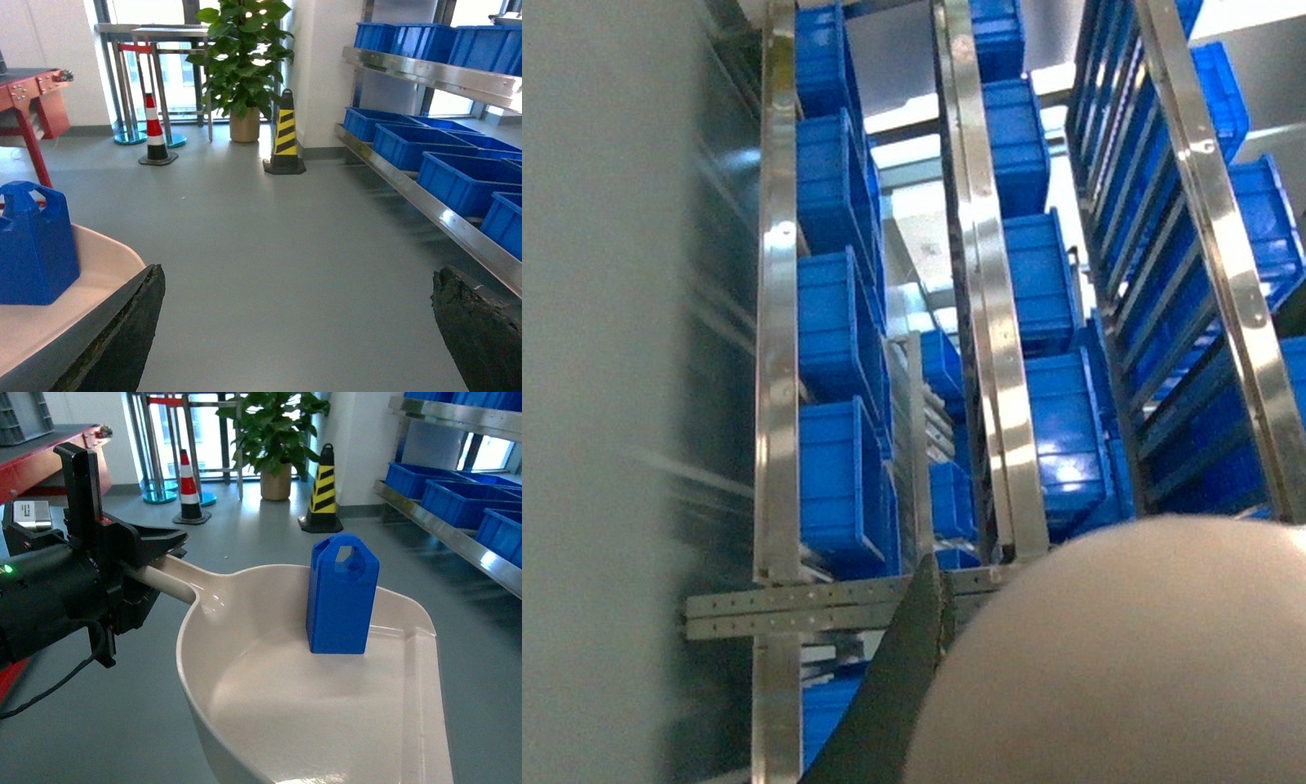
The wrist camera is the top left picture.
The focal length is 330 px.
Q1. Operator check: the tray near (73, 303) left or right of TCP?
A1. Left, that's it.

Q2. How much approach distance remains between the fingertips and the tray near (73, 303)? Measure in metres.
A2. Still 0.099 metres.

